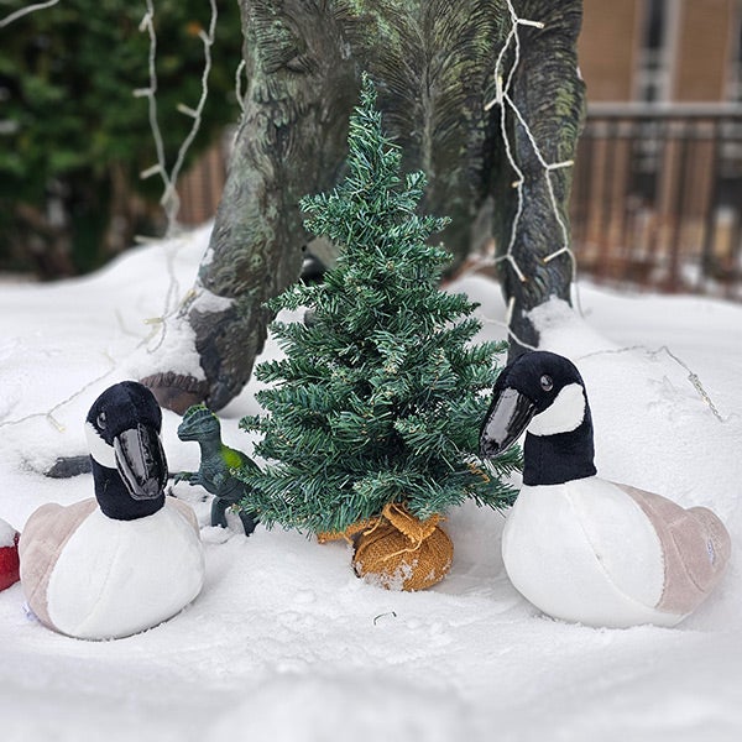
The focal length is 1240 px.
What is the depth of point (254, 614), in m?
1.214
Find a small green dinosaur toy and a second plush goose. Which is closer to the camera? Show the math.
Small green dinosaur toy: at (215, 465), depth ~ 129.8 cm
Second plush goose: at (591, 512), depth ~ 116.2 cm
Compare the depths: 116.2 < 129.8
Closer to the camera: second plush goose
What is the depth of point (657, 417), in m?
1.390
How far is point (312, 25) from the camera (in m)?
1.417
